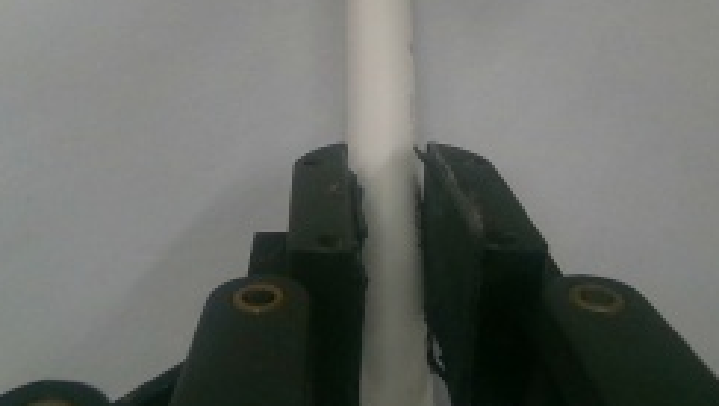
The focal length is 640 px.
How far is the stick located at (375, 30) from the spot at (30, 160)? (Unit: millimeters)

68 millimeters

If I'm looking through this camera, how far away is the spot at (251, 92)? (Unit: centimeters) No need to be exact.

12 centimeters

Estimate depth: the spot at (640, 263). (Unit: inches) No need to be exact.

4 inches

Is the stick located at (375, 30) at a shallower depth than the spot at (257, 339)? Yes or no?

No

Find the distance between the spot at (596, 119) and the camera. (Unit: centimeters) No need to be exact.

12 centimeters

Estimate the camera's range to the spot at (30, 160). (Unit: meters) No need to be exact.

0.12 meters

